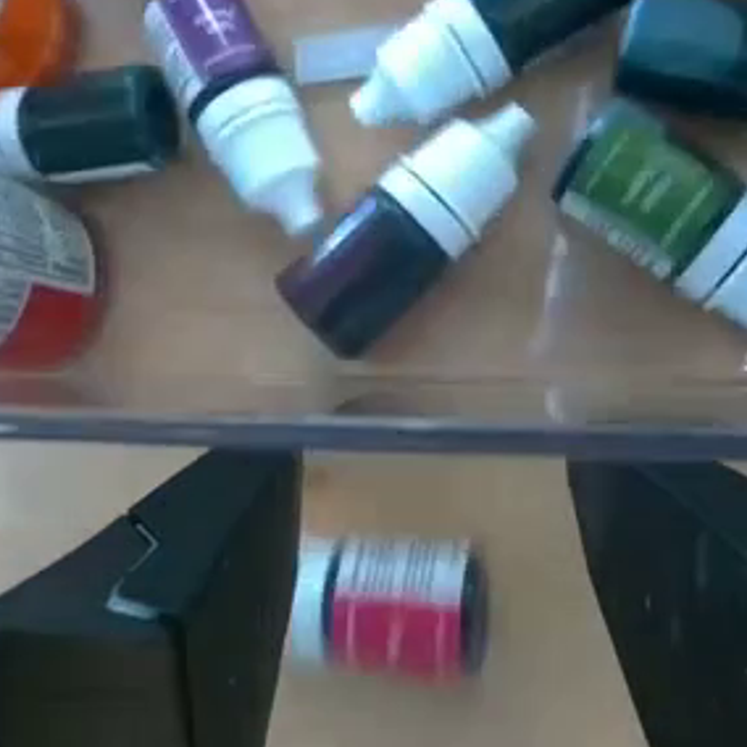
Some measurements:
Prompt: Teleop here, how wide is the small food coloring bottle at x=351, y=290 so I can set the jaws in inches? Leave out the unit.
Response: 0.7

Prompt: How long is the small food coloring bottle at x=351, y=290 from one end to the other in inches? Leave out the unit.
Response: 2.0

